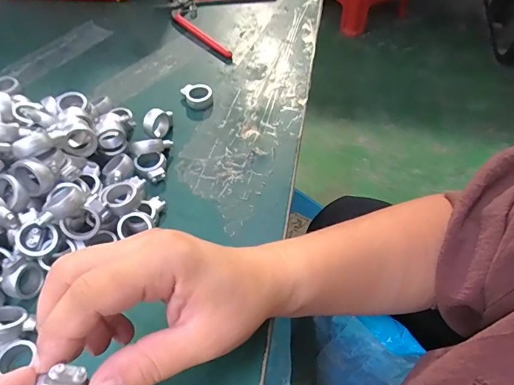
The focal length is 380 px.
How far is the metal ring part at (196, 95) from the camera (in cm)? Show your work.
Edges: (180, 93), (212, 93)
True span ≈ 3.2 cm
Apparent span = 212 − 180 = 32 px
Depth = focal length × true span ÷ apparent span = 380 × 3.2 ÷ 32 = 38.0 cm
